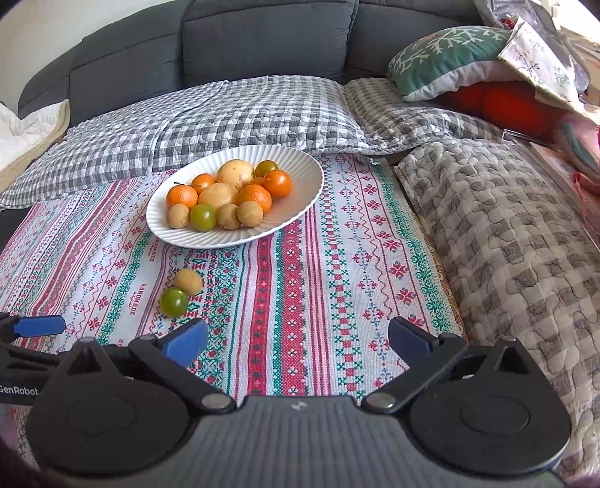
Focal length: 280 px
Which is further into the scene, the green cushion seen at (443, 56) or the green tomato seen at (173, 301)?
green cushion
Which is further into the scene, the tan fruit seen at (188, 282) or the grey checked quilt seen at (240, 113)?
grey checked quilt
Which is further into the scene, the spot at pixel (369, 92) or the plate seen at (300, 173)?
spot at pixel (369, 92)
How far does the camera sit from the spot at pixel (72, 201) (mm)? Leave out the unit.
409
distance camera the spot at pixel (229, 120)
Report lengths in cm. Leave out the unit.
43.1
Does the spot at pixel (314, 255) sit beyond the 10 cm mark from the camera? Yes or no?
Yes.
